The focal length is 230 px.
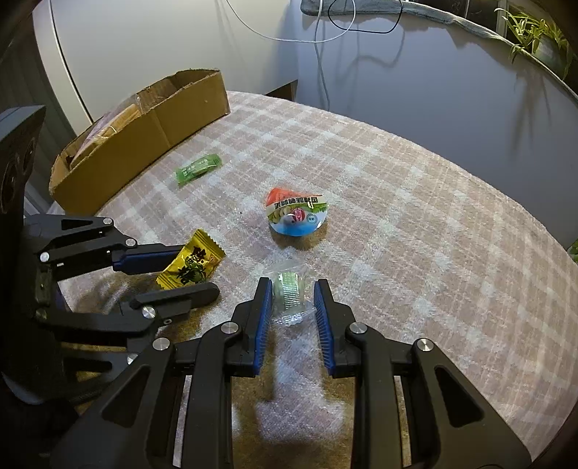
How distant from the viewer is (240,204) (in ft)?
0.572

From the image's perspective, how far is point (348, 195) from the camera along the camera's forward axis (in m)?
0.169

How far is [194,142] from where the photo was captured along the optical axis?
0.772 ft

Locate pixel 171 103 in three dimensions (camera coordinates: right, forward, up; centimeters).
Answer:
(-13.2, 19.4, 14.5)

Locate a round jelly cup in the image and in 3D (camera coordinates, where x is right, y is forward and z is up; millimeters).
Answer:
(296,213), at (5, 142, 13)

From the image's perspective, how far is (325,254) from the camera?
0.475ft

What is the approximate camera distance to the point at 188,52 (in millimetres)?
331

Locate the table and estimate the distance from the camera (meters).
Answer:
(416, 224), 0.149 meters

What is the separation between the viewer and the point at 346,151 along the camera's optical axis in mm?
199

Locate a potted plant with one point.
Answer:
(536, 31)

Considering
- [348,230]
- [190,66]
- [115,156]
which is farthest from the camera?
[190,66]

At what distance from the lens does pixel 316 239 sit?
151 millimetres

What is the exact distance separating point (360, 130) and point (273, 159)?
10.4 centimetres

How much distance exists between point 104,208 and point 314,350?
0.254m

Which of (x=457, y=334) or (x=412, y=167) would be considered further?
(x=412, y=167)

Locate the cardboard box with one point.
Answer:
(142, 140)

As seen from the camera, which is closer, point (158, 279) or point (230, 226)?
point (158, 279)

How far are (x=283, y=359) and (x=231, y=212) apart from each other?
113 mm

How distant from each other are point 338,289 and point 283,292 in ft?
0.110

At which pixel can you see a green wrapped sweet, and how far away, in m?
[197,168], 0.198 m

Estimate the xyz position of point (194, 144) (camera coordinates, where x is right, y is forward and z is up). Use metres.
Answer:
(-0.112, 0.233, 0.106)

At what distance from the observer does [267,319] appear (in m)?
0.097

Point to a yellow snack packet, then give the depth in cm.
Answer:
[191,264], 13.1 cm
